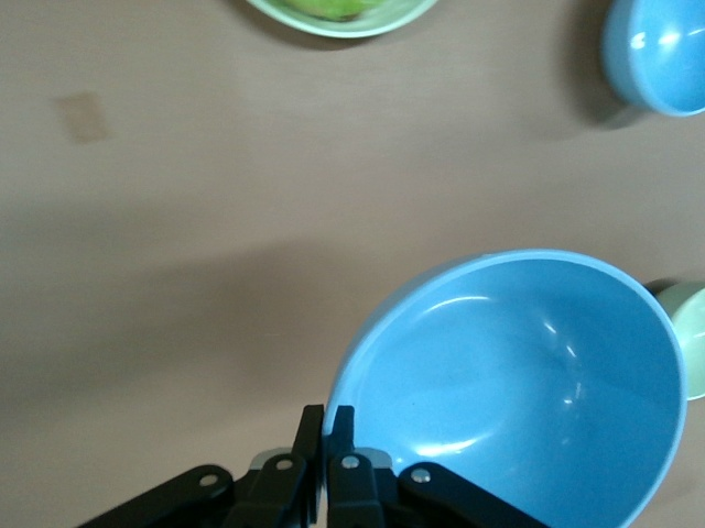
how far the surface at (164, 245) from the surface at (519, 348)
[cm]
25.1
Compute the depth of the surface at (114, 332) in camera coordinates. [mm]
315
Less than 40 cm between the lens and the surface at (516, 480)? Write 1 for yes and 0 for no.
1
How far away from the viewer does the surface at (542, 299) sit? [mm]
167
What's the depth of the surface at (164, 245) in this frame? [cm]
31.0
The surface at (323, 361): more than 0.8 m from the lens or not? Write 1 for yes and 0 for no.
0
